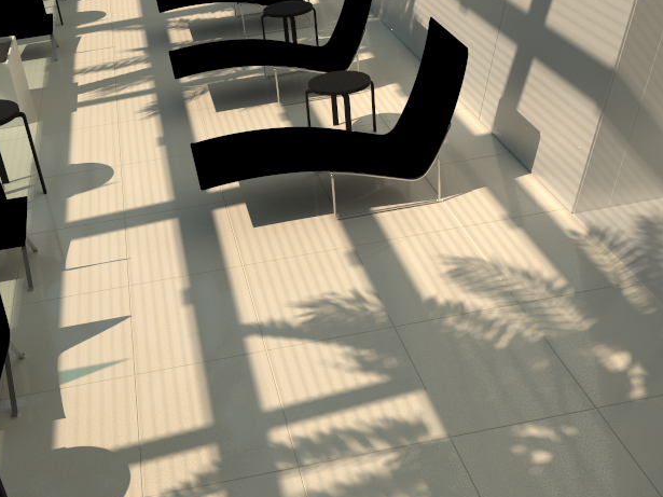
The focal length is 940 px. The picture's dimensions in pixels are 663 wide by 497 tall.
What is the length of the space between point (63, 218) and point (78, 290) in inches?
50.4

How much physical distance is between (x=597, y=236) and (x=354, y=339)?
2.05 m

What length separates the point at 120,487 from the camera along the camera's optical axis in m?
4.78

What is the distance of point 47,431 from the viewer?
5250 mm

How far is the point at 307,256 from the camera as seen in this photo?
6838 millimetres

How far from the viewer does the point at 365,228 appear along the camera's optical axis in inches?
281

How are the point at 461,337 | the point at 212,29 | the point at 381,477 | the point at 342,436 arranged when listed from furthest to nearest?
1. the point at 212,29
2. the point at 461,337
3. the point at 342,436
4. the point at 381,477

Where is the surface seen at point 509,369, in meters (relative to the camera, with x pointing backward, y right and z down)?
(-5.43, 1.03, 0.70)

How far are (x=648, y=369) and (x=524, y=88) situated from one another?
328 centimetres

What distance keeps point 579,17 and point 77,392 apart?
4.44 metres

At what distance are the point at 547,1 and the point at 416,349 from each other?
337 centimetres

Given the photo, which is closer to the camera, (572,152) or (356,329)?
(356,329)

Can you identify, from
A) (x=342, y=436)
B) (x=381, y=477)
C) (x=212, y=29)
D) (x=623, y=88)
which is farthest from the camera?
(x=212, y=29)

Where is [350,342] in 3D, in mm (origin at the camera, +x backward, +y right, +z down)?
(-5810, 120, 583)

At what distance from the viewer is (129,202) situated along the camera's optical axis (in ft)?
26.0

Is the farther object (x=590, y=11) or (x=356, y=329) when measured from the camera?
(x=590, y=11)

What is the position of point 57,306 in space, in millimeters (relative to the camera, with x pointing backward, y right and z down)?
(-6494, -1908, 405)

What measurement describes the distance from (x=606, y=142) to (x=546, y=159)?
704 mm

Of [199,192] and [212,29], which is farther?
[212,29]

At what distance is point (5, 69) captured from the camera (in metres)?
9.53

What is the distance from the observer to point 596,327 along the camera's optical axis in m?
5.74

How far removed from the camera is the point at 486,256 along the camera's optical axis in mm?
6620

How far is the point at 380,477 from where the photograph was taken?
4704mm
